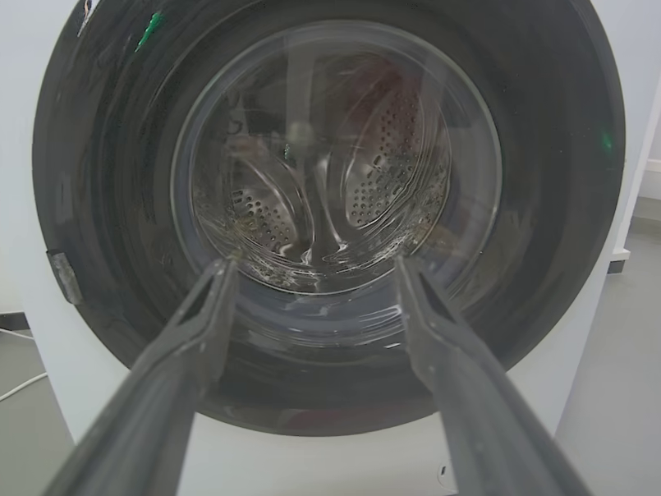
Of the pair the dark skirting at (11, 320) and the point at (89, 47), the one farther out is the dark skirting at (11, 320).
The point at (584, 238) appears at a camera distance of 14.9 inches.
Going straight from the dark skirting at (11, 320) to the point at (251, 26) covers 43.5 inches.
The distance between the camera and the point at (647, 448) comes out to 27.0 inches.
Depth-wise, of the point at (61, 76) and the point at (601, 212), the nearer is the point at (61, 76).
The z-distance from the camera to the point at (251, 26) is 11.9 inches.
